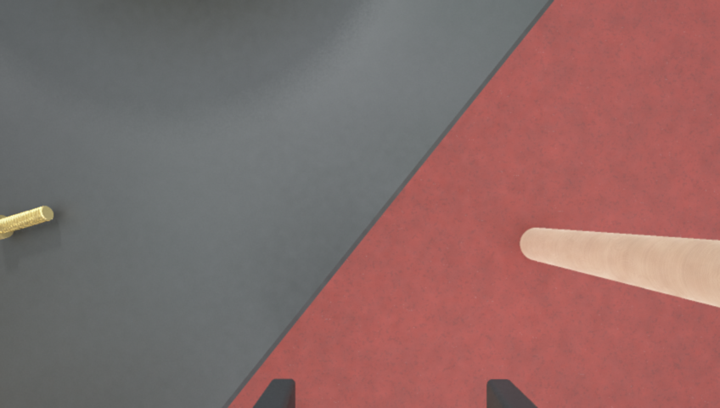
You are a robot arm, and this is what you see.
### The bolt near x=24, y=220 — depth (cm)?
14

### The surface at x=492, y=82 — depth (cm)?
105

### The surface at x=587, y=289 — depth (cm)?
104

